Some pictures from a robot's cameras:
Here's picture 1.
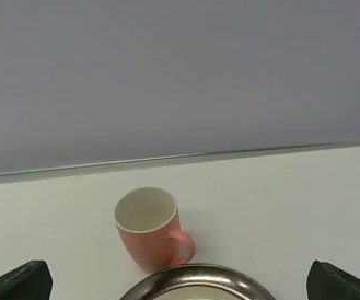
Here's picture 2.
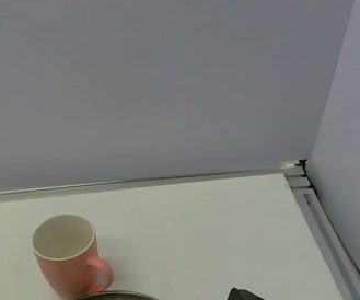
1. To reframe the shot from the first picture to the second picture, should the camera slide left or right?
right
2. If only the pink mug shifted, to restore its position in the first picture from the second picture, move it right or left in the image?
right
